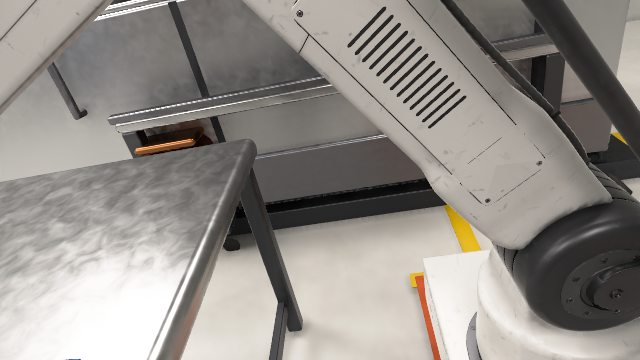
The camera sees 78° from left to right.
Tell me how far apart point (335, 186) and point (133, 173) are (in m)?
1.155

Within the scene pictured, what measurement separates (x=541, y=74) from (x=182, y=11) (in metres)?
1.598

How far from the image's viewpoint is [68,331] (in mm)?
679

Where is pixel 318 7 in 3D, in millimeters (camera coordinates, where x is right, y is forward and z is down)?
(-1, 250, -108)

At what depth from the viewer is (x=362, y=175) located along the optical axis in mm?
2117

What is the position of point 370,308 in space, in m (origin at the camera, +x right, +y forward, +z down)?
(0.210, 1.659, 0.535)

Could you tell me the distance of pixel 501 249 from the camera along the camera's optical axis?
39.6 cm

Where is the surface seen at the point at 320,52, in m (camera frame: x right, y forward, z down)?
(0.000, 0.265, -0.085)

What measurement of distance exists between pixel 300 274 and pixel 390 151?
0.763m

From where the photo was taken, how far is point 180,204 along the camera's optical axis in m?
0.979

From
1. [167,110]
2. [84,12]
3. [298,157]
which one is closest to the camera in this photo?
[84,12]

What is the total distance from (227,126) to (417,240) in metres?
1.110

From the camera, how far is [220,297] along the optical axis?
189.3 cm

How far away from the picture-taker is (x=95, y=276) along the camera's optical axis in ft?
2.615

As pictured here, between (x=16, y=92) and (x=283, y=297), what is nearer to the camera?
(x=16, y=92)

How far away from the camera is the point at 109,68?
1.895m

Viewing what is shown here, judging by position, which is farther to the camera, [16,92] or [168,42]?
[168,42]

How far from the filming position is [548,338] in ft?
1.243

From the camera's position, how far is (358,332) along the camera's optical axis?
1.571m

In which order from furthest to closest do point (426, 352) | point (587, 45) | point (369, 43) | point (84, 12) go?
point (426, 352)
point (84, 12)
point (369, 43)
point (587, 45)

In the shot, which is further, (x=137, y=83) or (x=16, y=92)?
(x=137, y=83)

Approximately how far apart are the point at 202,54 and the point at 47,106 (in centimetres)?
86.9

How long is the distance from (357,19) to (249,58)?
1.698 meters
